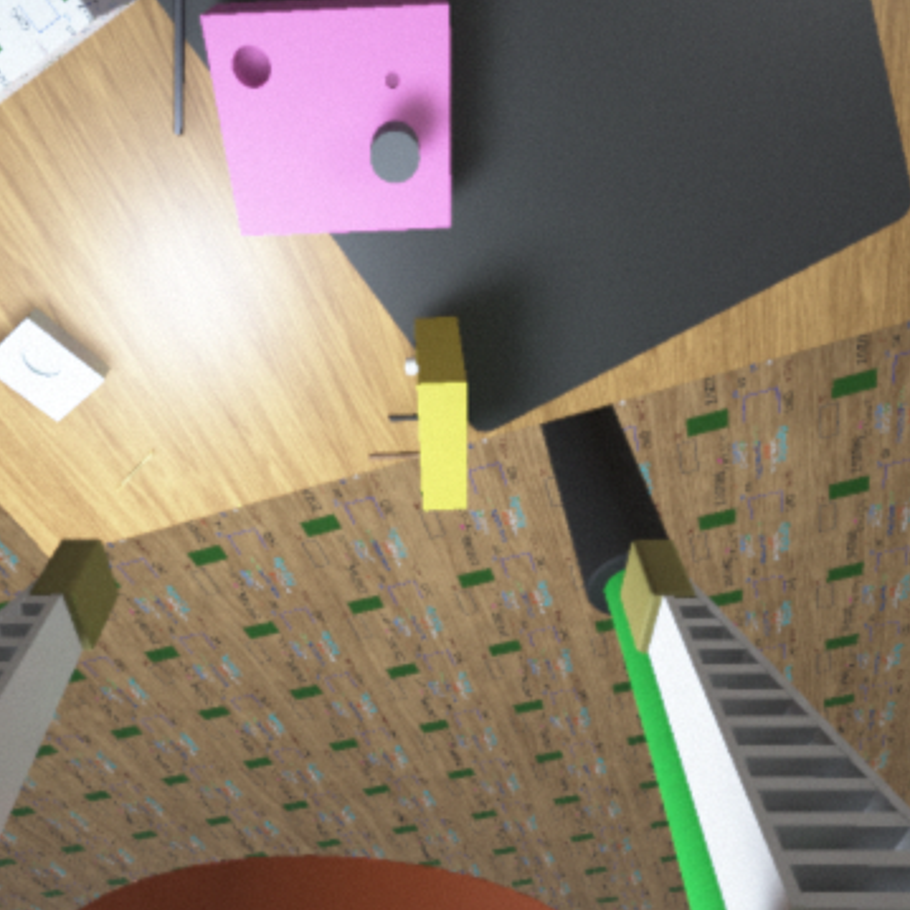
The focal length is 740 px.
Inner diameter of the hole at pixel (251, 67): 2.1 cm
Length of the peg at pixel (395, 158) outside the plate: 2.3 cm
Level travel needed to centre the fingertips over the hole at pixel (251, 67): 7.6 cm
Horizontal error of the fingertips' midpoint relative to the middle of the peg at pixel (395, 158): 0.9 cm
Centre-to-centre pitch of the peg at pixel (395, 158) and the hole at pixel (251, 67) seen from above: 8.5 cm
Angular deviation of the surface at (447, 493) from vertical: 90 deg
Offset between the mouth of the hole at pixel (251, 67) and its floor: 1.4 cm
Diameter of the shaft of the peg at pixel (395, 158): 2.7 cm
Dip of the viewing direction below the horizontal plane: 52 deg
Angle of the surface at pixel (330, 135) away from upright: 90 deg
